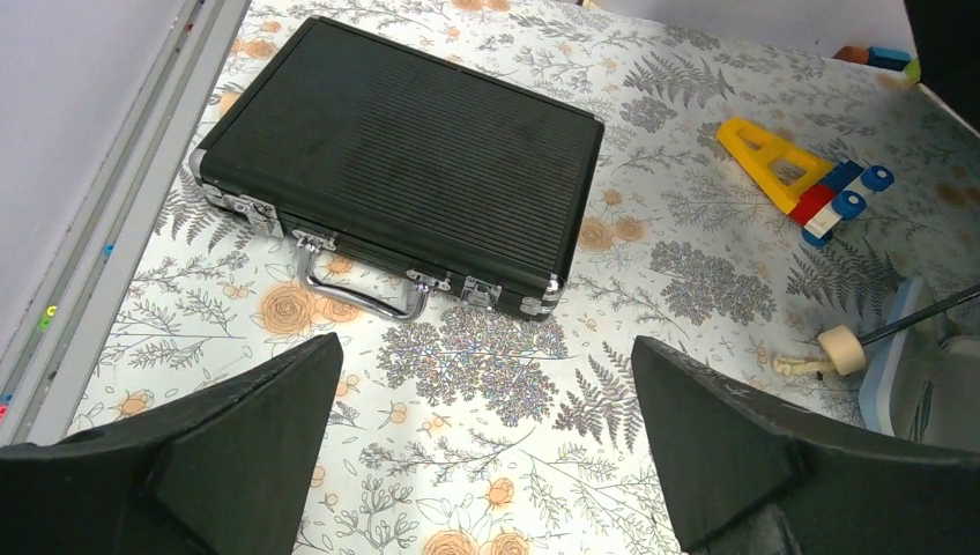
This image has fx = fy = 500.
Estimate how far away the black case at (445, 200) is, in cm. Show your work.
Real size ≈ 29.0 cm
Edges: (221, 119), (574, 247)
Size in pixels = √((574 - 221)² + (247 - 119)²) = 375 px
Distance = focal length × real size / size in pixels = 500 × 29.0 / 375 = 38.7 cm
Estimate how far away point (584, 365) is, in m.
0.413
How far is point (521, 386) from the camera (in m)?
0.395
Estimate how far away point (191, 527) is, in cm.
7.7
